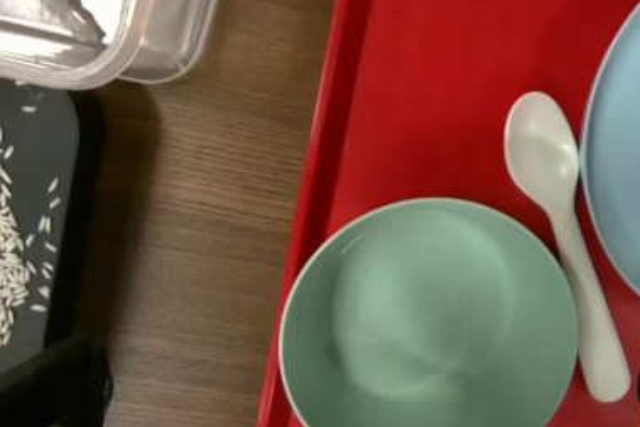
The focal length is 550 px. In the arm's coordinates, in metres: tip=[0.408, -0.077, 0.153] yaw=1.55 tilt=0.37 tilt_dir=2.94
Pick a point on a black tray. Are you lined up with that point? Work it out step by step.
Black tray: at (53, 134)
Where the gripper would land: (356, 224)
Gap right in the picture ~ -0.133 m
Gap up in the picture ~ 0.032 m
Picture right, in the arm's axes = (cos(yaw), sin(yaw)) = (cos(1.55), sin(1.55)) = (0.021, 1.000)
Picture up, in the arm's axes = (-sin(yaw), cos(yaw)) = (-1.000, 0.021)
Move = gap right * picture right + gap up * picture up = -0.133 * (0.021, 1.000) + 0.032 * (-1.000, 0.021) = (-0.035, -0.132) m
Goal = tip + move = (0.408, -0.077) + (-0.035, -0.132) = (0.373, -0.209) m
Distance to move = sqrt((-0.035)**2 + (-0.132)**2) = 0.137 m
Lined up (within 0.02 m)? 0.137 >= 0.02, so no
